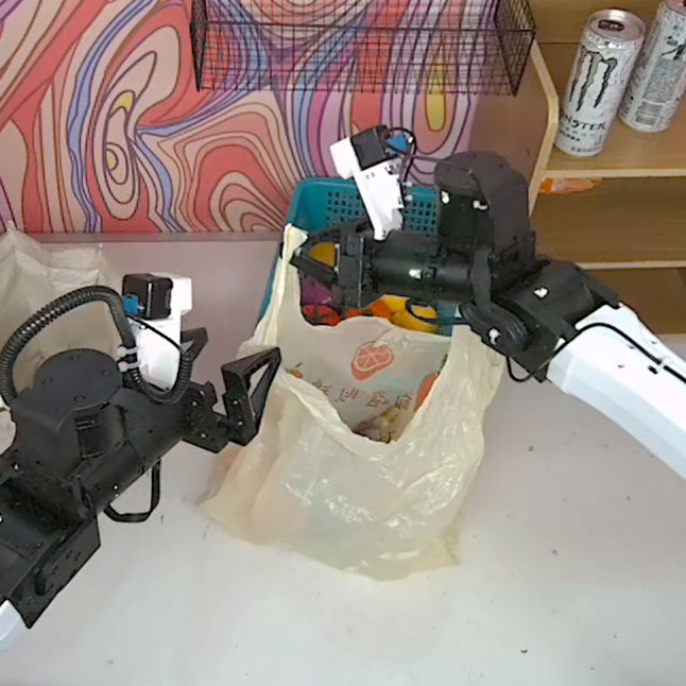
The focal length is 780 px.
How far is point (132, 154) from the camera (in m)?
1.169
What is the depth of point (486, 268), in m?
0.587
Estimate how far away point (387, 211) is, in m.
0.672
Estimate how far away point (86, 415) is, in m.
0.501
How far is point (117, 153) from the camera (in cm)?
116.8
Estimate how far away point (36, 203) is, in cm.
122.8
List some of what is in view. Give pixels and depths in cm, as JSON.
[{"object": "white Monster can", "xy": [599, 81], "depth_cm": 79.4}]
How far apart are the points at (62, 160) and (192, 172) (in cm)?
19.5
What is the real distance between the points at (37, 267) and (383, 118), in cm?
53.9
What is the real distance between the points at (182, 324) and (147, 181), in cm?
65.3
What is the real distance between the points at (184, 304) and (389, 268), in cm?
17.5
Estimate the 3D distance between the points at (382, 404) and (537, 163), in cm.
33.2
